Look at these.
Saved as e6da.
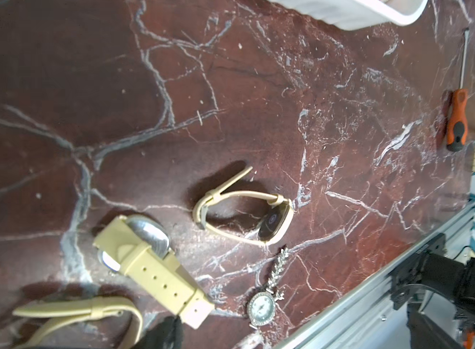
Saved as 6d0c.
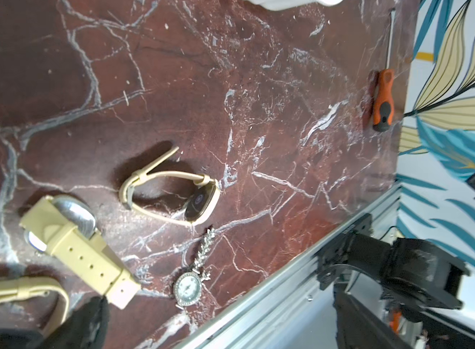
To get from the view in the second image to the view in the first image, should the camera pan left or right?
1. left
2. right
1. left

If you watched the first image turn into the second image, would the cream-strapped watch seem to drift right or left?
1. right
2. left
2. left

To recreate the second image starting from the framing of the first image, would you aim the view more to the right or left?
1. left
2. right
2. right

